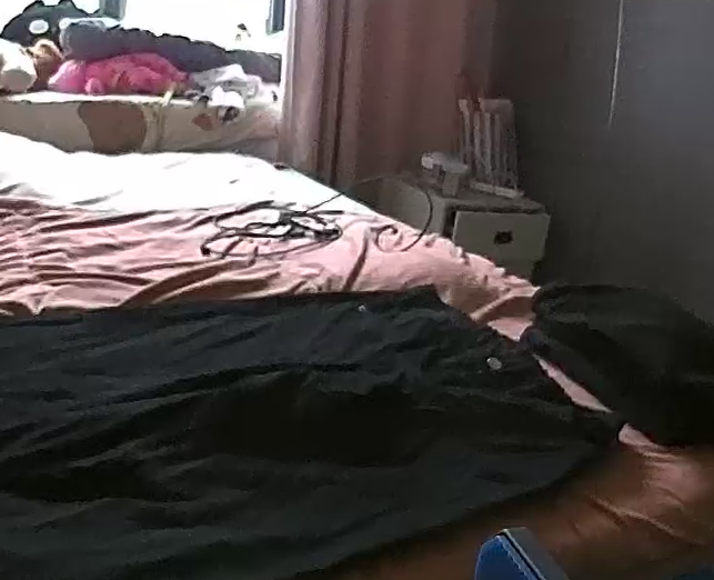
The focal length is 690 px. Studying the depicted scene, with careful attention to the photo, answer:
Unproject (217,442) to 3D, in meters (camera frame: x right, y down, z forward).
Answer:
(-0.104, 0.116, 0.503)

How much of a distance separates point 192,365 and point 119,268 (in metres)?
0.312

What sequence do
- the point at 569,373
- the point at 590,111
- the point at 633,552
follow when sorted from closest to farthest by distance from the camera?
the point at 633,552 < the point at 569,373 < the point at 590,111

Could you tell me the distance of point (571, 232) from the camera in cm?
195.8

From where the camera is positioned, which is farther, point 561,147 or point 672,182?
point 561,147

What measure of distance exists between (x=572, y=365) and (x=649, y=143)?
1187 mm

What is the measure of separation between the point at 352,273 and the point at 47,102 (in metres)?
1.224

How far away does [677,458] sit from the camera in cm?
61.4

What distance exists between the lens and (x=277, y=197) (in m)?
1.391

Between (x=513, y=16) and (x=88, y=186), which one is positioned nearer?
(x=88, y=186)

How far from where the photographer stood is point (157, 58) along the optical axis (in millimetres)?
1994

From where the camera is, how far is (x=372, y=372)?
24.33 inches

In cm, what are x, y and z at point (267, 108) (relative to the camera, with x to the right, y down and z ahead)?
(-25.5, -54.7, 199.8)

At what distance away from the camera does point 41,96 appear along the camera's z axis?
73.19 inches

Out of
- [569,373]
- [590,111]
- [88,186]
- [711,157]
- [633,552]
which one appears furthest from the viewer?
[590,111]

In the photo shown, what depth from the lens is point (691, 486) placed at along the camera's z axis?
0.574 metres

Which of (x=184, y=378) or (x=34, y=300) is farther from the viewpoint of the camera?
(x=34, y=300)

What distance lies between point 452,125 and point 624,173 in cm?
61.3

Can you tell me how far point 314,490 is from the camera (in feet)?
1.551

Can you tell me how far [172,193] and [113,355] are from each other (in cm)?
75.2

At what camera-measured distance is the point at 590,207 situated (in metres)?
1.884

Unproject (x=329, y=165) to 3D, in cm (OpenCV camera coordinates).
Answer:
(-7.4, -36.5, 198.7)

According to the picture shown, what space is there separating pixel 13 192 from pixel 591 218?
4.946ft
